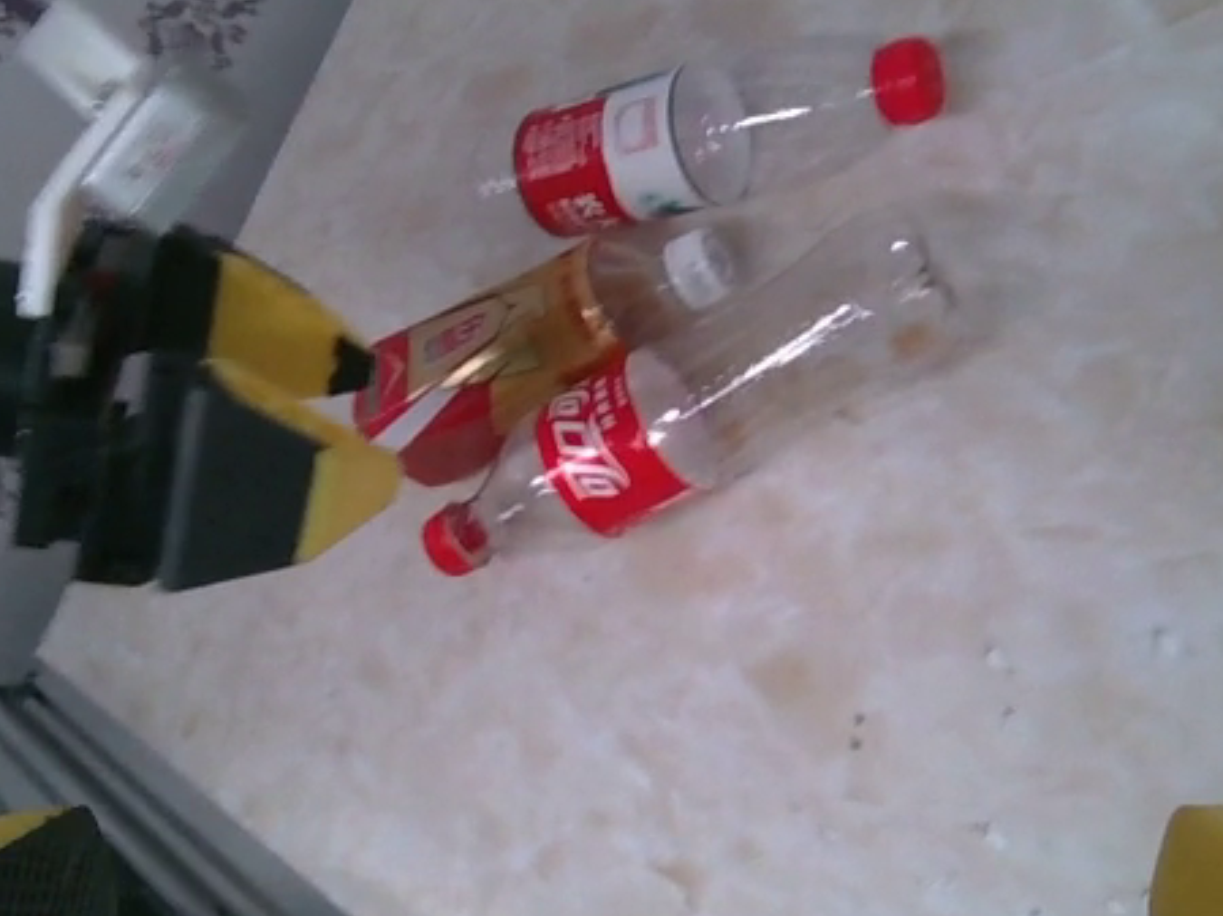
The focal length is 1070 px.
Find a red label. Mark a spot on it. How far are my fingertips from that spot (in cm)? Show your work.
Where the fingertips would meet: pixel (632, 861), depth ≈ 9.3 cm
Red label: pixel (610, 474), depth ≈ 40.1 cm
Forward = object depth - fingertip depth = 40.1 - 9.3 = 30.8 cm
Right of the fingertips ≈ -0.6 cm
Down from the fingertips ≈ -2.9 cm
Straight-line distance = √(forward² + right² + down²) = √(30.8² + (-0.6)² + (-2.9)²) = 30.9 cm
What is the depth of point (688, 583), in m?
0.426
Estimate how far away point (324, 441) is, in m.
0.281
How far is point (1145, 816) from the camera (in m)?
0.303
